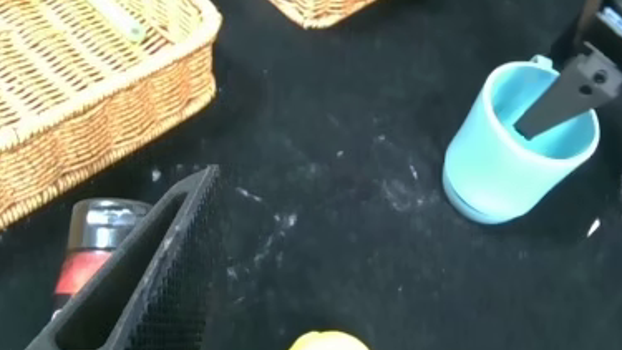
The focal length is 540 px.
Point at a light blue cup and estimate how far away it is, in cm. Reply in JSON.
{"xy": [503, 170], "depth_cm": 33.6}
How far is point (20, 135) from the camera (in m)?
0.26
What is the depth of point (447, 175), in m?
0.39
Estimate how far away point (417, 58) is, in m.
0.46
